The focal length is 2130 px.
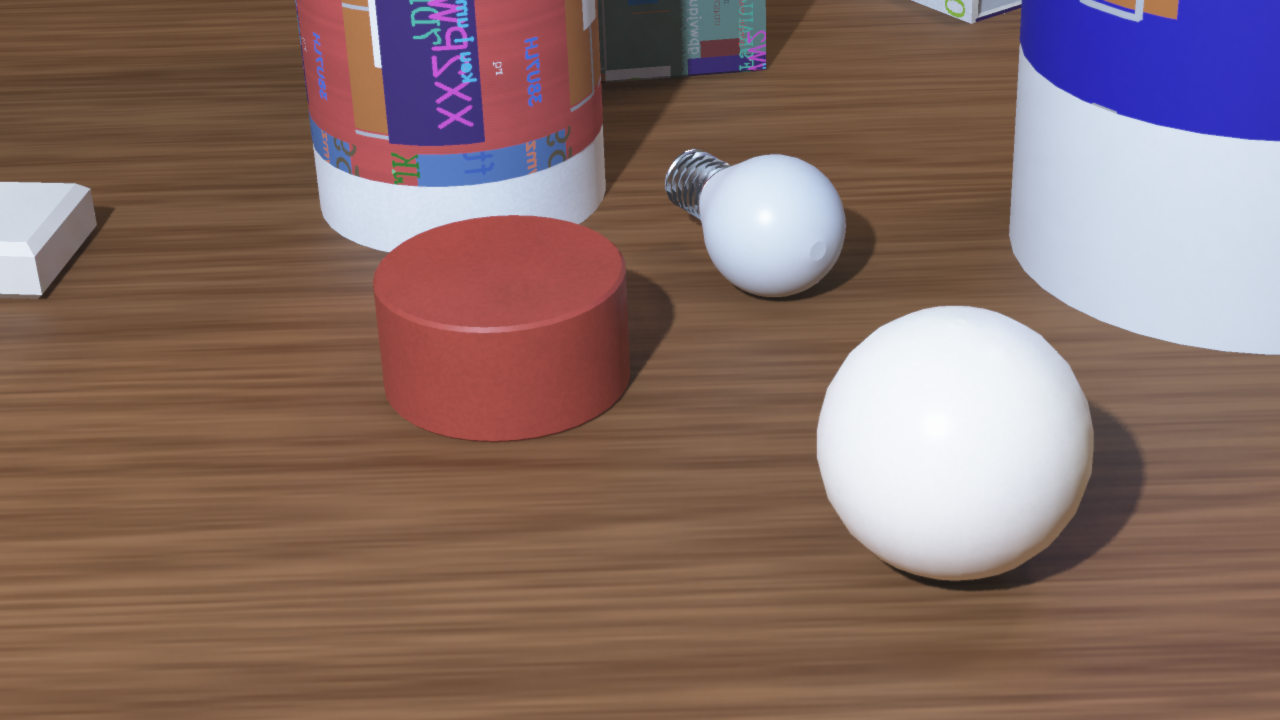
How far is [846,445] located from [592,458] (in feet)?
0.199

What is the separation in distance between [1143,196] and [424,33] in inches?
5.20

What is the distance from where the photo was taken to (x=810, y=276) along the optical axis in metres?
0.384

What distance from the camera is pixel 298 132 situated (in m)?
0.469

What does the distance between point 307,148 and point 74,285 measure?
72 millimetres

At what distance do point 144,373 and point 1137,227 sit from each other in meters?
0.176

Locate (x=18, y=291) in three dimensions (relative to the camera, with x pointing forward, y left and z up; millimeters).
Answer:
(401, 117, 13)

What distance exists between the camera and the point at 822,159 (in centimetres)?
44.7

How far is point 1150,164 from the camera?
362mm

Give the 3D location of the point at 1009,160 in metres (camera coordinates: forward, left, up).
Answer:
(0.443, -0.077, 0.041)

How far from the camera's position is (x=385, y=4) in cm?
38.9

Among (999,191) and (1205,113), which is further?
(999,191)

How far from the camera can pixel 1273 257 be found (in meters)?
0.360

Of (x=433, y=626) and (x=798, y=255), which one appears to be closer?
(x=433, y=626)

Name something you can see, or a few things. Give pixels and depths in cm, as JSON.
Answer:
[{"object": "cylinder", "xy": [503, 327], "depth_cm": 34.3}, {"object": "ball", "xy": [955, 443], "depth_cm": 29.1}]

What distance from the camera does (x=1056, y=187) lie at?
1.252ft

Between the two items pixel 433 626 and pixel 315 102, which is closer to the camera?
pixel 433 626

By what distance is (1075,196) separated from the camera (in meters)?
0.377
